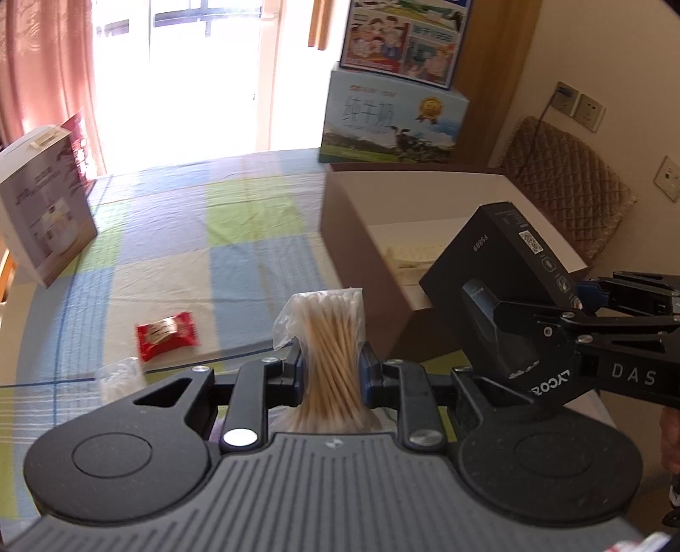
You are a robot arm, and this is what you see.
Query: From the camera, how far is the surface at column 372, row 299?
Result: around 0.326 m
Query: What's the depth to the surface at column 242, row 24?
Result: around 1.173 m
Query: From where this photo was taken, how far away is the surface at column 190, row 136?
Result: around 1.495 m
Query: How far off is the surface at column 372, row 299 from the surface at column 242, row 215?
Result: around 0.280 m
